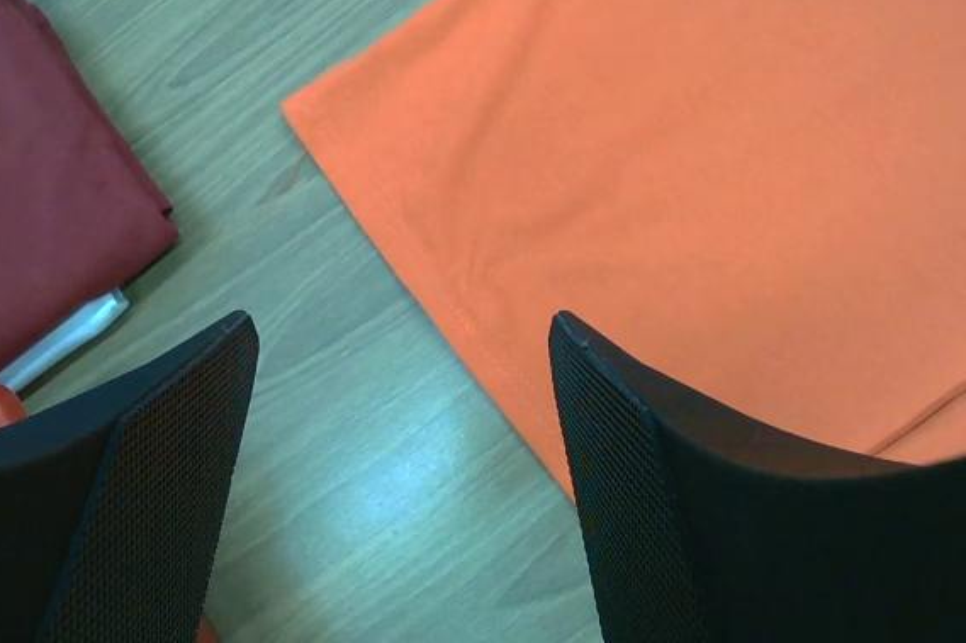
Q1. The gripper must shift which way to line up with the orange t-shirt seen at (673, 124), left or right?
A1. Right.

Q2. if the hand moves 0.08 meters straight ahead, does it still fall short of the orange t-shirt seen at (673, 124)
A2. Yes.

